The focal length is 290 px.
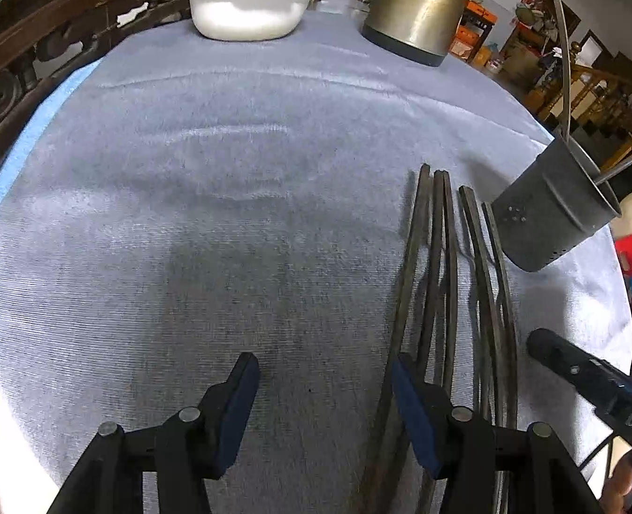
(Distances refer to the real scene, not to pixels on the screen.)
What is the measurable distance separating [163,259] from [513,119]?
55.6 cm

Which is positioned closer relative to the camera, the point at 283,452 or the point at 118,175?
the point at 283,452

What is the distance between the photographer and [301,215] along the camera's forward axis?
0.555ft

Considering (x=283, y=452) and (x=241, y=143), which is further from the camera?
(x=241, y=143)

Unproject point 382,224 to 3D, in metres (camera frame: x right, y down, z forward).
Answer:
(0.042, -0.021, 0.180)

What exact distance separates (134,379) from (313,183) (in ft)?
0.506

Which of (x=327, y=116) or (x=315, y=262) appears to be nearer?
(x=315, y=262)

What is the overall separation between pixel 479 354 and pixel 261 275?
13.8 cm

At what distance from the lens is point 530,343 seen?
0.131 m

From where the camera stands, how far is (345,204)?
0.596ft

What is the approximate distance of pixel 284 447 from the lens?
109 millimetres

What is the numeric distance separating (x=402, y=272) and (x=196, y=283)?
116 mm

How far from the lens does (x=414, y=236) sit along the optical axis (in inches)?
6.96

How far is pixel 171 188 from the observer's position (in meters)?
0.160

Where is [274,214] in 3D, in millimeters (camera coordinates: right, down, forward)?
(-24, -25, 166)

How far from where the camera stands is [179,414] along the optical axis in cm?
7.0

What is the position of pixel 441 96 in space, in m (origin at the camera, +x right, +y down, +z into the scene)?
(0.167, -0.224, 0.323)

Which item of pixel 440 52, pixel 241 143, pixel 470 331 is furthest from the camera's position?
pixel 440 52

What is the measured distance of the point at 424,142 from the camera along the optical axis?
0.244 m

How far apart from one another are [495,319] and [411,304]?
0.060 meters

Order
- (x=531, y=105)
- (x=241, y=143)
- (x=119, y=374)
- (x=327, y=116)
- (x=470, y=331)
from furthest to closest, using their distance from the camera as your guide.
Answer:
(x=531, y=105) → (x=327, y=116) → (x=241, y=143) → (x=470, y=331) → (x=119, y=374)

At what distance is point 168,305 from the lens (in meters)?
0.129

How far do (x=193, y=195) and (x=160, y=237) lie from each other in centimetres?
3.3
